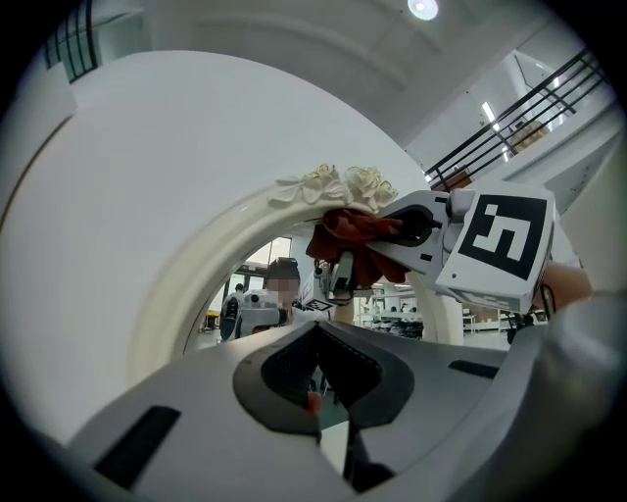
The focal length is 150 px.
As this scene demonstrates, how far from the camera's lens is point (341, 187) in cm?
19.2

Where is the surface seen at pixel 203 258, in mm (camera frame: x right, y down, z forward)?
(-98, 9, 111)

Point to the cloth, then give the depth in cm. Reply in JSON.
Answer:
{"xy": [352, 232], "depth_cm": 16.5}

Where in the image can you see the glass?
(333, 306)

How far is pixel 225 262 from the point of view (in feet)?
0.397

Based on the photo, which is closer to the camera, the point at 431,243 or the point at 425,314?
the point at 431,243

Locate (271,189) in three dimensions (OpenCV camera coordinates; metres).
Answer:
(-0.049, -0.067, 0.157)

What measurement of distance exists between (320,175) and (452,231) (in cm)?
15.7

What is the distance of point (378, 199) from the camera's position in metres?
0.217

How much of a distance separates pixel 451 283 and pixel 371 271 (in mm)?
147

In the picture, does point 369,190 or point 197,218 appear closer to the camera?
point 197,218

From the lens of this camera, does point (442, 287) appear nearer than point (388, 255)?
Yes

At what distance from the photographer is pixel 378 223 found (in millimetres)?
161

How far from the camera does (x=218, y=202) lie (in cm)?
13.4

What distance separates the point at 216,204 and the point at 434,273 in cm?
22.0

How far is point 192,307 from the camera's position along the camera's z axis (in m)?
0.098

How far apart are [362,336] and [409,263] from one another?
0.099m

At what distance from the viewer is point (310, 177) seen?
171 mm

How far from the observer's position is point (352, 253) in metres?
0.224
